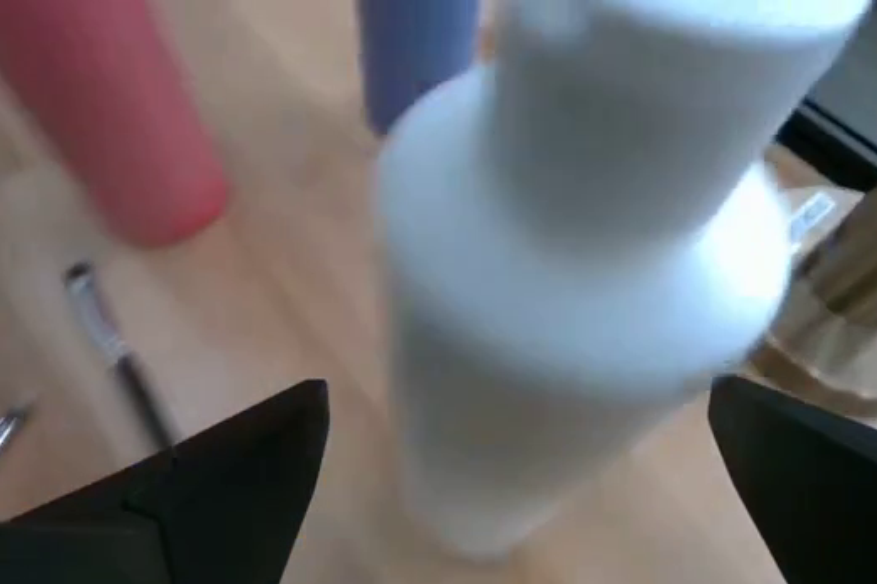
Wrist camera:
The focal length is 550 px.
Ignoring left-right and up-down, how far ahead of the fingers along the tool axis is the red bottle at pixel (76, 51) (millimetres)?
63 mm
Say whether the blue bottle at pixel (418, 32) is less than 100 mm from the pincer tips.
no
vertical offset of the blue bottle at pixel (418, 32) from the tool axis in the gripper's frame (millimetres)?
up 79 mm
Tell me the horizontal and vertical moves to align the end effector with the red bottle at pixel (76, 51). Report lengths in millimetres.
left 119 mm, up 68 mm
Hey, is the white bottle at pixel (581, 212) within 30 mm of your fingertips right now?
no
